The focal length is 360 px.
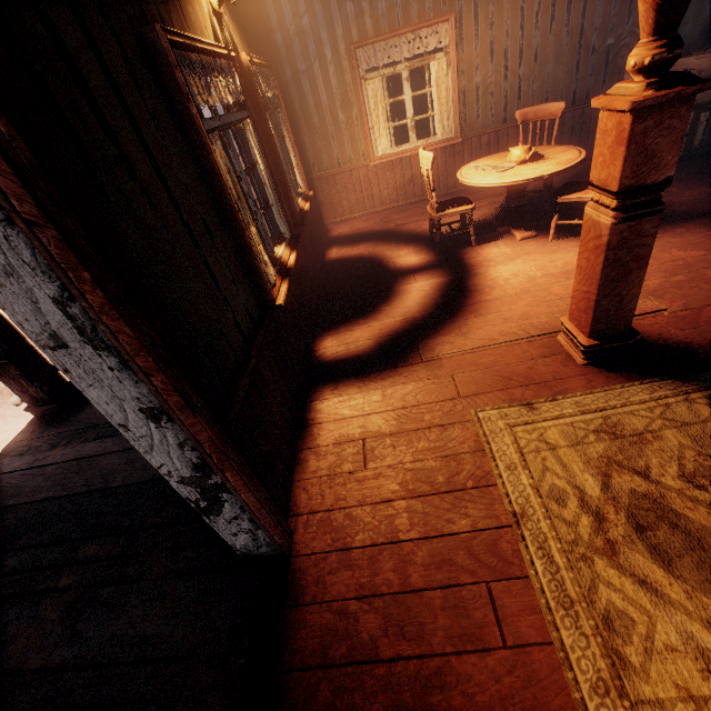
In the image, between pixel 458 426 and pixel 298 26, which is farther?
pixel 298 26

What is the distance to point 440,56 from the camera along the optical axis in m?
5.44

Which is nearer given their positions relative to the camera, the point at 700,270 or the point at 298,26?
the point at 700,270

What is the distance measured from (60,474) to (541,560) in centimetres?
364

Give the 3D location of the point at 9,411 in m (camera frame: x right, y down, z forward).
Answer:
(-5.92, 0.96, 6.08)

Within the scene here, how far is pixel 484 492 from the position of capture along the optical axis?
2.07 meters

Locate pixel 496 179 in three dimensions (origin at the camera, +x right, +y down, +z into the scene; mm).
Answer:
(1568, -1965, 3967)

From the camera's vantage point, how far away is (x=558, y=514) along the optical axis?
186 cm

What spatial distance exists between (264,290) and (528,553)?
2286mm

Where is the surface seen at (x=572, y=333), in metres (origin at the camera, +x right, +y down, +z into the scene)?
(1.62, -0.16, 2.66)

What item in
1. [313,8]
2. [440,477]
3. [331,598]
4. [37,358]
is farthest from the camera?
[313,8]

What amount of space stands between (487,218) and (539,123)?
1.28m

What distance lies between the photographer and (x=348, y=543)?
202 cm

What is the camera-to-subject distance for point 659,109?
5.65 ft

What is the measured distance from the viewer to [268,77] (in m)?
4.27

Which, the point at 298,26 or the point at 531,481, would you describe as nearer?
the point at 531,481

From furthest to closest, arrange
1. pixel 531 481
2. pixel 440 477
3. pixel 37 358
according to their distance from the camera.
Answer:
pixel 37 358 > pixel 440 477 > pixel 531 481

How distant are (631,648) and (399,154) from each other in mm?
6649

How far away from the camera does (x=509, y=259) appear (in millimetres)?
4152

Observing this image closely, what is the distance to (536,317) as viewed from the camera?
3180mm

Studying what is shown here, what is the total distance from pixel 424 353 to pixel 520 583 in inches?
72.5

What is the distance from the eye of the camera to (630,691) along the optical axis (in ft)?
4.36

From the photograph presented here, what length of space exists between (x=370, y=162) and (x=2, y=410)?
771 centimetres
